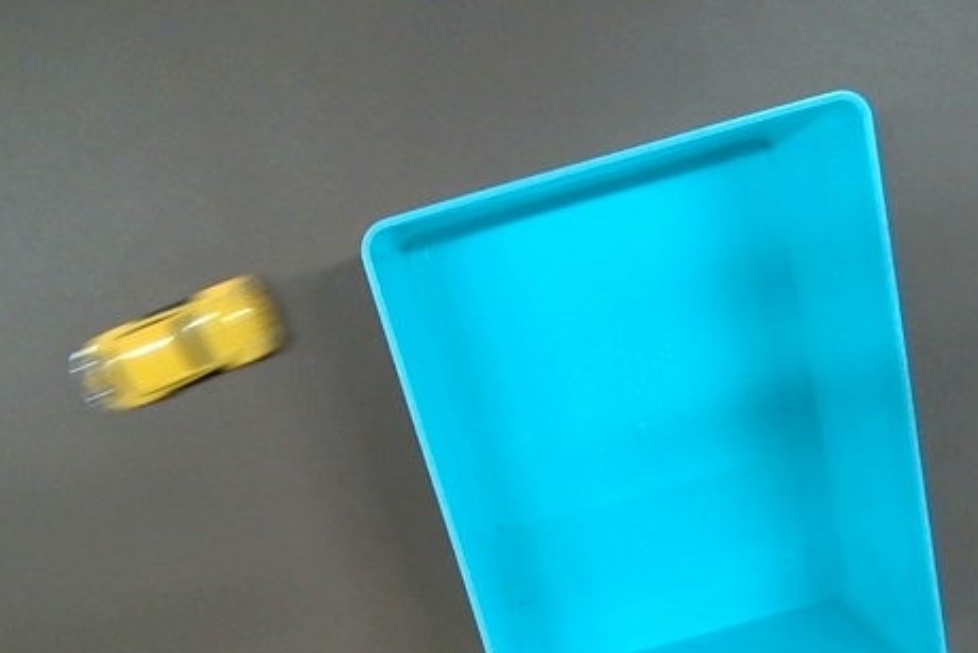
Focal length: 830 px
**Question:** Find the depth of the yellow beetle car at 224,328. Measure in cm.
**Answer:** 46.0 cm.

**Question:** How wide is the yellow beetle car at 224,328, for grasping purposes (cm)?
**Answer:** 4.4 cm.

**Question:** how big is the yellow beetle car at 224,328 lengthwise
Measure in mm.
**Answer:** 124 mm.

